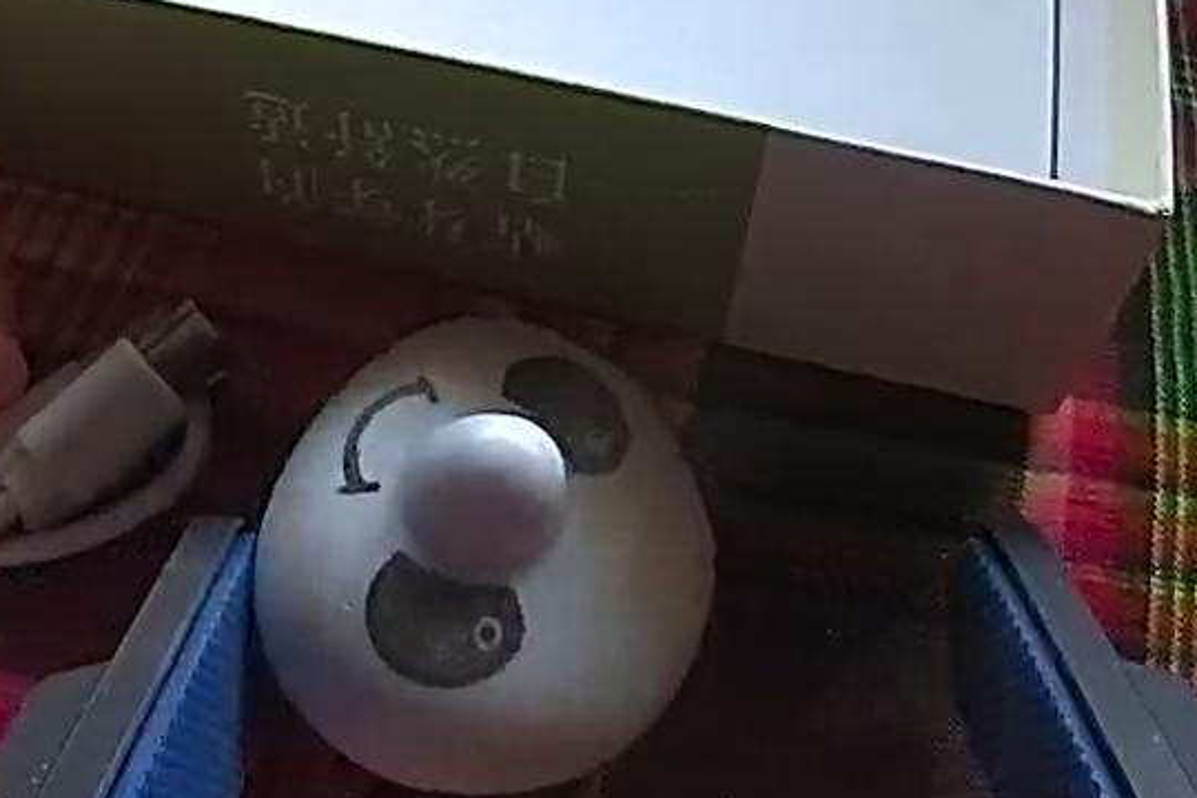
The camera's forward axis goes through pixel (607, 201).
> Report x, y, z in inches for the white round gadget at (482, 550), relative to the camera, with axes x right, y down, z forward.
(-0.4, 1.1, 4.2)
